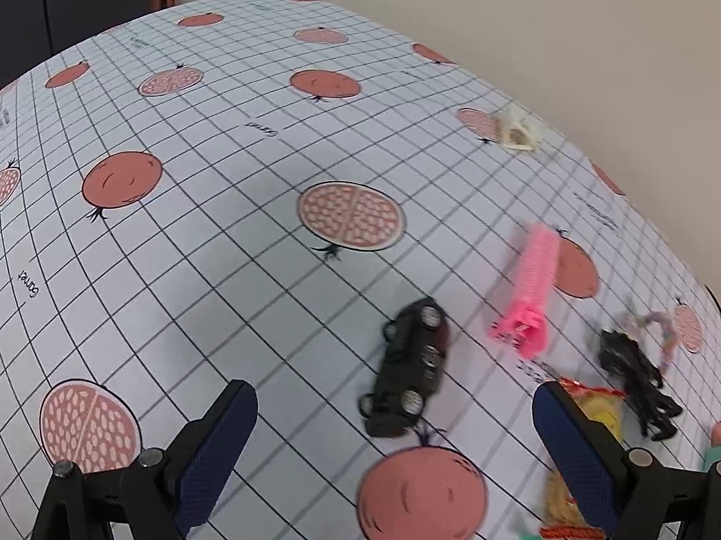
From the camera's view, which side of the pink comb should I push, right or left, to slide it toward the black toy car?
=> Right.
If every pixel's x is replaced by image width minus x, does the pink comb then sit to the right or left of the black toy car?
=> Left.
Using a heat-style depth colormap where near is light and far is dark, would the black toy car or the pale clip be the lighter patch? Answer the pale clip or the black toy car.
=> The black toy car.
If the pale clip and the pink comb were lined up directly in front of the lens without changing how far each is from it, which would stay fully visible, the pale clip or the pink comb?
=> The pink comb.
If the image is read out row by row starting from the top, is the pink comb reached before the pale clip?
=> No.
Which way should I slide the picture under the crop box to centre the pale clip, right or left?
=> Left.
